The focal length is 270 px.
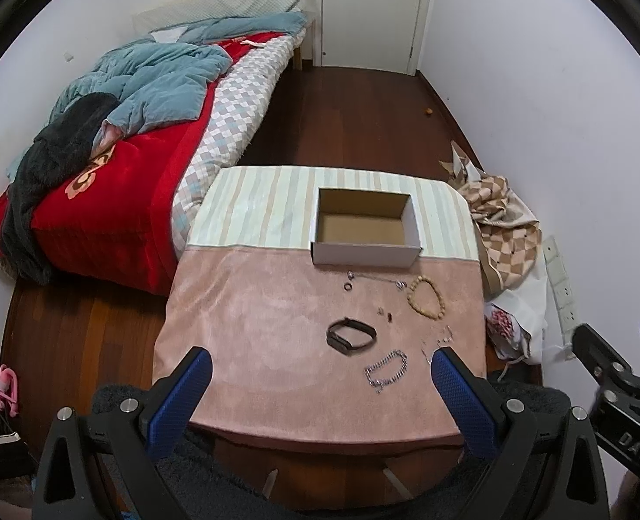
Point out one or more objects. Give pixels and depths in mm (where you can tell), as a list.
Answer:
- dull black band (351, 337)
- floor (353, 119): 1457 mm

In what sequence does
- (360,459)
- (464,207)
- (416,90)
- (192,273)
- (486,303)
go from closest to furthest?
(192,273) → (464,207) → (360,459) → (486,303) → (416,90)

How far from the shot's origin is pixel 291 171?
0.584 m

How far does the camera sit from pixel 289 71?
6.171 feet

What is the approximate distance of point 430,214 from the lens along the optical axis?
20.85 inches

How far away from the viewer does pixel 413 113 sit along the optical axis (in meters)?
1.551

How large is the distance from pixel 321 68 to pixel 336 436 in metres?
2.516

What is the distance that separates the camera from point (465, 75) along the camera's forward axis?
1161 millimetres

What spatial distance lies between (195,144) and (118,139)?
34.1 cm

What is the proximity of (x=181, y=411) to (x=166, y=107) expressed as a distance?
836 millimetres

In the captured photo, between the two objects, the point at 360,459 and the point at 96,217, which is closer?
the point at 96,217

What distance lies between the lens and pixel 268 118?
1451 mm

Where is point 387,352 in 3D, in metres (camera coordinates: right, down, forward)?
(0.105, 0.144, 0.392)

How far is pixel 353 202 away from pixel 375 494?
833 millimetres

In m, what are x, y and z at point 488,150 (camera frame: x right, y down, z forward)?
(0.869, -0.576, 1.101)

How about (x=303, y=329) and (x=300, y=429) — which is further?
(x=303, y=329)

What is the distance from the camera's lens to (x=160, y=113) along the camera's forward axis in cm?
60.1

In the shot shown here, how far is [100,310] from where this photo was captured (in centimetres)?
82.9
